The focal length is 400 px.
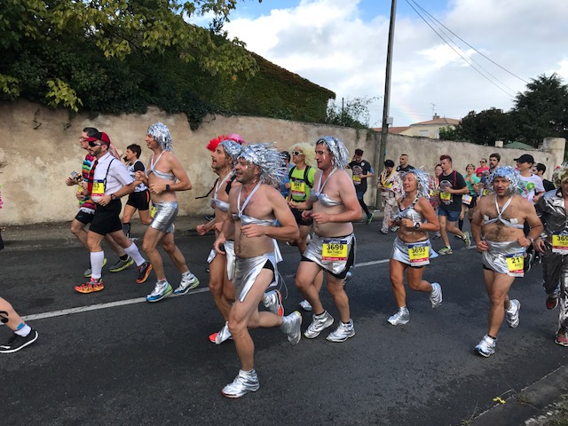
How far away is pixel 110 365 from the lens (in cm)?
325

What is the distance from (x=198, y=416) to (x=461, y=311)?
3552 millimetres

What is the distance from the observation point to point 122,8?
7348mm

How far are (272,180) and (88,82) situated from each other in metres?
6.64

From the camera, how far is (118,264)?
5.88m

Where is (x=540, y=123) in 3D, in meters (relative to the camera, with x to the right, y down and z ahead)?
(26.90, -9.37, 41.78)

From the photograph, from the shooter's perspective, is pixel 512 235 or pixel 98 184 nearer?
pixel 512 235

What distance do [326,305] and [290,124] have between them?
321 inches

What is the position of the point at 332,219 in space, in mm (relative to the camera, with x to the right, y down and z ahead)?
(425, 58, 3492)

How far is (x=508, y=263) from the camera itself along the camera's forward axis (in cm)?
378

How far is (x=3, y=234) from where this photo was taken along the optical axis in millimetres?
7453

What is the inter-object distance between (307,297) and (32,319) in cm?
282

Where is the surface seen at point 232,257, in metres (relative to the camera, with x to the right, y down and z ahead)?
(-0.45, 0.39, 3.48)

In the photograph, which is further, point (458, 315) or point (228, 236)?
point (458, 315)

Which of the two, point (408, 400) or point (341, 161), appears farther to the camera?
point (341, 161)

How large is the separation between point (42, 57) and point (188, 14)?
119 inches

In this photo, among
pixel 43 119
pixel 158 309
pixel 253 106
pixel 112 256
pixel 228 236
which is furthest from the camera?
pixel 253 106

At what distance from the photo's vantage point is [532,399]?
3006mm

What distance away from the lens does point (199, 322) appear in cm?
414

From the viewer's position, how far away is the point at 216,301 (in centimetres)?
371

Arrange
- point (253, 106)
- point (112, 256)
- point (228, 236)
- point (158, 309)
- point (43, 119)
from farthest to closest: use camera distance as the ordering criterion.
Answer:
point (253, 106) → point (43, 119) → point (112, 256) → point (158, 309) → point (228, 236)

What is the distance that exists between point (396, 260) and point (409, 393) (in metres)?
1.56

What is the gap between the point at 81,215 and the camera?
5250mm
